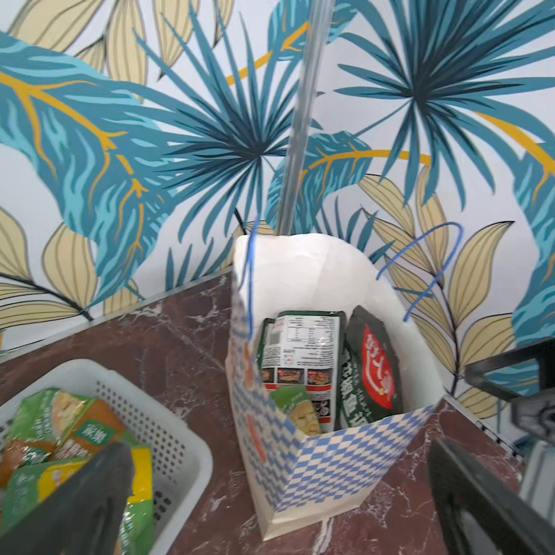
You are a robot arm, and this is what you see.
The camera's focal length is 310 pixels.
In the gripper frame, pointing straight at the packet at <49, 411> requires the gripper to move down.
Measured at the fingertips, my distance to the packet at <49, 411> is 44.5 cm.
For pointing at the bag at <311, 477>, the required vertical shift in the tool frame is down.
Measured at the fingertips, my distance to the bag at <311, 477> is 25.7 cm.
